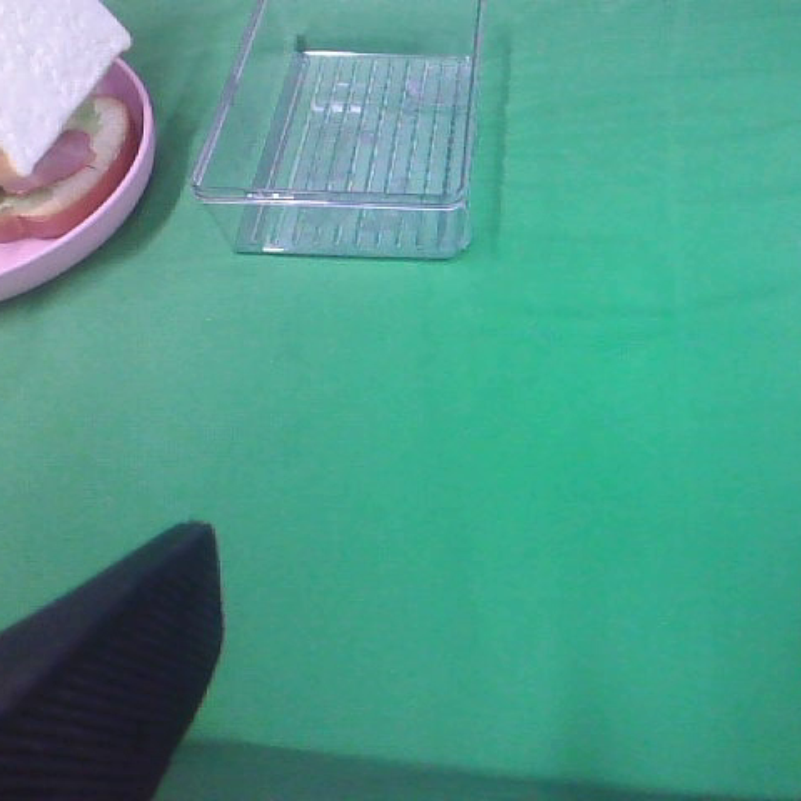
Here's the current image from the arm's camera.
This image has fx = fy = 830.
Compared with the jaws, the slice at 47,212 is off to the left.
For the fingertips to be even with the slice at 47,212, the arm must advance 12.7 inches.
